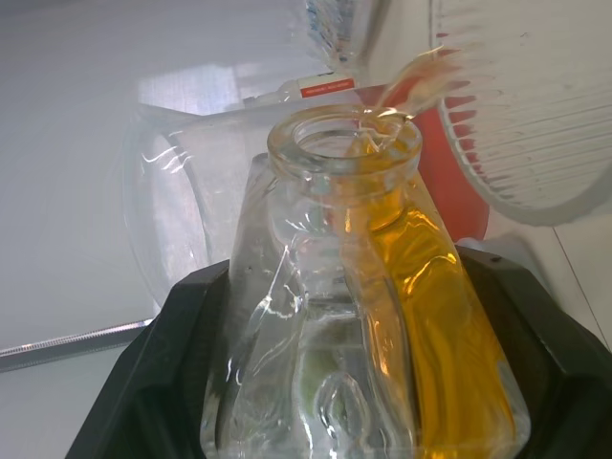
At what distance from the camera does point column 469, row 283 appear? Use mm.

77

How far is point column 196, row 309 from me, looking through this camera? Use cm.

7.0

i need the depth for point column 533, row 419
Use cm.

6.3

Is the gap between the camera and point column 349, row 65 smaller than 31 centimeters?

No.

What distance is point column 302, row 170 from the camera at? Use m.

0.083

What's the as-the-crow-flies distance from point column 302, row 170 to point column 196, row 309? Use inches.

1.4

